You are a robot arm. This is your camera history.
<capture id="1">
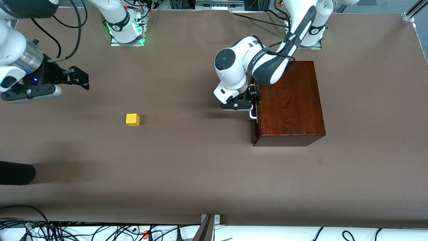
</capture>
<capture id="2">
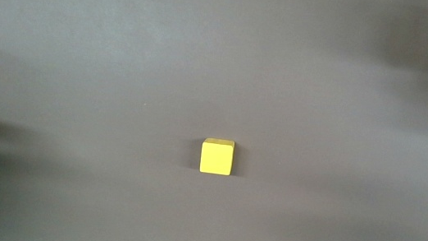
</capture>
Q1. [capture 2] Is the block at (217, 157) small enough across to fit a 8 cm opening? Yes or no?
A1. Yes.

